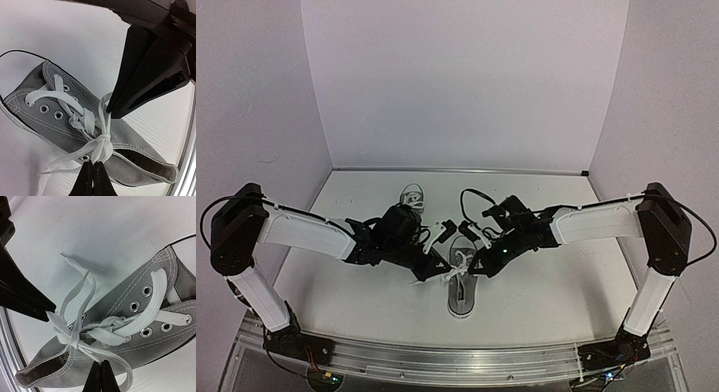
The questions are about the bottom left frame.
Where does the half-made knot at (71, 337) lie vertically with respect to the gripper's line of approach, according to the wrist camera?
Up 0.8 inches
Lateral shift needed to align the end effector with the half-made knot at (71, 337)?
Left 0.9 inches
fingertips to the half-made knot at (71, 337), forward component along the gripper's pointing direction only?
Approximately 0.3 inches
